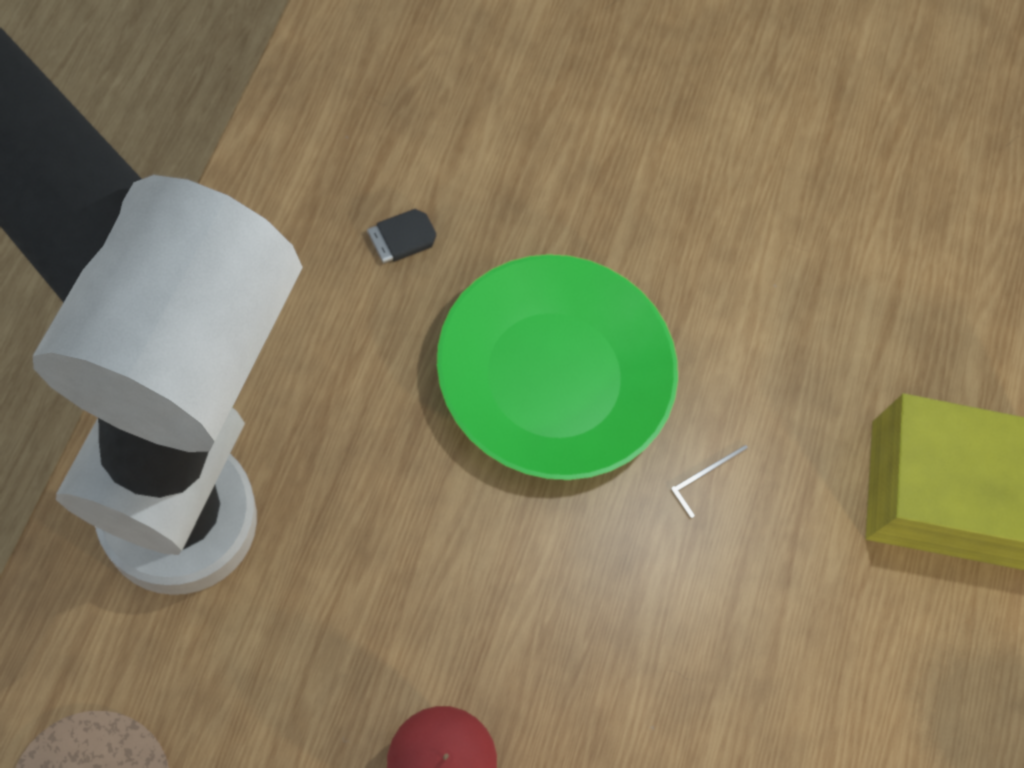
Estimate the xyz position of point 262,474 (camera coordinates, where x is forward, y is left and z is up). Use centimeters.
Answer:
(85.3, 16.5, -6.0)

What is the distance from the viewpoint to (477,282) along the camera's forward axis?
896 millimetres

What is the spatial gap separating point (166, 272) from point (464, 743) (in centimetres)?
38.5

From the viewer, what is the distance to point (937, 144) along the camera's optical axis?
39.88 inches

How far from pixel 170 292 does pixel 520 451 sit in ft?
1.392

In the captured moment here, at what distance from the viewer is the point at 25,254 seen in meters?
0.519

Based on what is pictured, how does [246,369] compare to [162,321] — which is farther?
[246,369]

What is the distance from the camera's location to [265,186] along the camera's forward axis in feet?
3.061

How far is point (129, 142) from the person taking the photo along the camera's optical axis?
6.388ft

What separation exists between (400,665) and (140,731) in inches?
6.38

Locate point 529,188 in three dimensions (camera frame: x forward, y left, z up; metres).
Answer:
(0.957, -0.013, 0.145)

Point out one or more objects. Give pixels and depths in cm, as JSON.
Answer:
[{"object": "plate", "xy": [557, 367], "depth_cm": 90.1}, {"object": "plug", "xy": [402, 235], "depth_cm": 91.9}]

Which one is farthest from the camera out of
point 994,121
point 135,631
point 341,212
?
point 994,121

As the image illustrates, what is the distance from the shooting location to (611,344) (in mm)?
912

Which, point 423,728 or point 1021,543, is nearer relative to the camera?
point 423,728

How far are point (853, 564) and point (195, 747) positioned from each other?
0.446 meters

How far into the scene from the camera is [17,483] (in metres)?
1.737

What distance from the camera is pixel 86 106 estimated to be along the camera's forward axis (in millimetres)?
1962
